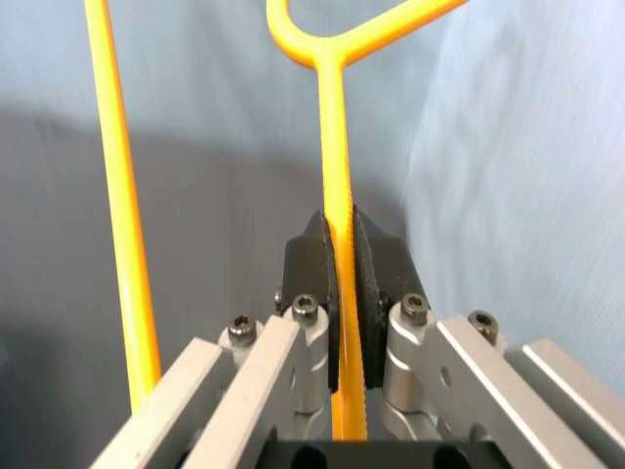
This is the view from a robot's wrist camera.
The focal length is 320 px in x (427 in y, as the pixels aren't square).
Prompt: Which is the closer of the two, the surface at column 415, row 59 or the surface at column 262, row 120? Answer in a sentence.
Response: Between the surface at column 415, row 59 and the surface at column 262, row 120, the one more in the foreground is the surface at column 415, row 59.

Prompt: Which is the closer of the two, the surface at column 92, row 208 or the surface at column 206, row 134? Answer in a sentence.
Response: Between the surface at column 92, row 208 and the surface at column 206, row 134, the one more in the foreground is the surface at column 92, row 208.

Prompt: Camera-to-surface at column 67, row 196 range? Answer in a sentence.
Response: Measured from the camera, the surface at column 67, row 196 is 37.8 centimeters away.

